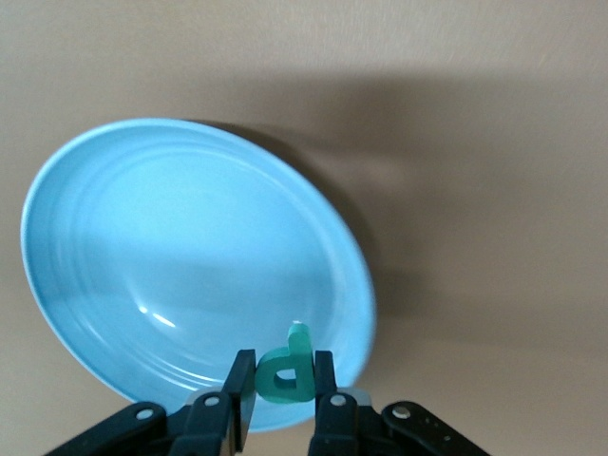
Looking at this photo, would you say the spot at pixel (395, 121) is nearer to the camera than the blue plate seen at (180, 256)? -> Yes
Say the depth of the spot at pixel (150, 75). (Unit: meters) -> 0.177 meters
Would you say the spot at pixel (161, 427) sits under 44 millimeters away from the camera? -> No
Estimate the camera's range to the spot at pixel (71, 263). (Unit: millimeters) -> 216 millimeters
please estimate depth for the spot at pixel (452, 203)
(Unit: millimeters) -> 179 millimeters
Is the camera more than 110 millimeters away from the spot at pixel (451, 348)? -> Yes
